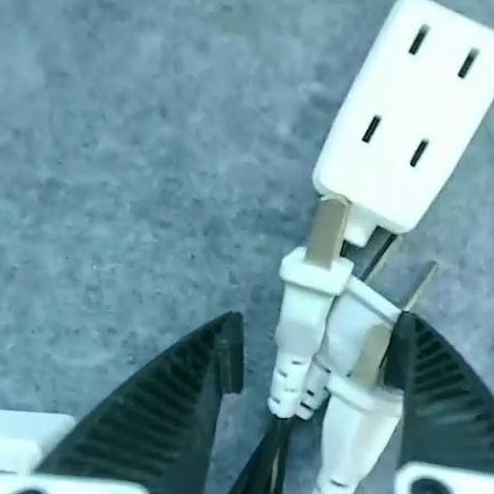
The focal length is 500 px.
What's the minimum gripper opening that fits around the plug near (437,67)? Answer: 2.9 centimeters
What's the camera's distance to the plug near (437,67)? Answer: 11.1 centimeters
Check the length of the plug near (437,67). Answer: 5.6 centimeters
